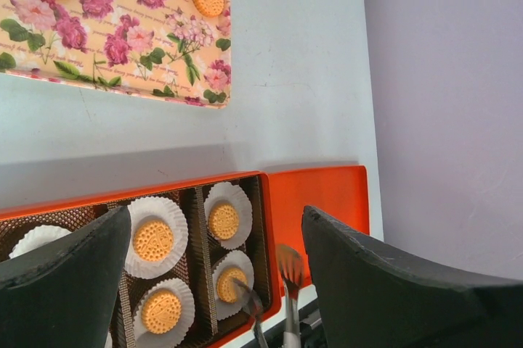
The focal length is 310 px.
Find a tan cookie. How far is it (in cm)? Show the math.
Position in the image: (162, 309)
Edges: (146, 327), (176, 297)
Span in the image = sqrt((176 - 146)**2 + (327 - 297)**2) = 42 px
Physical span ~ 4.7 cm
Depth = focal length * physical span / span in the image = 310 * 4.7 / 42 = 34.7 cm
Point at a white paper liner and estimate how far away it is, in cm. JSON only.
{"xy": [152, 208], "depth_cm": 36.2}
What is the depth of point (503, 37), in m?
0.588
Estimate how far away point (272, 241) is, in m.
0.447
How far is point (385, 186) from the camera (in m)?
0.793
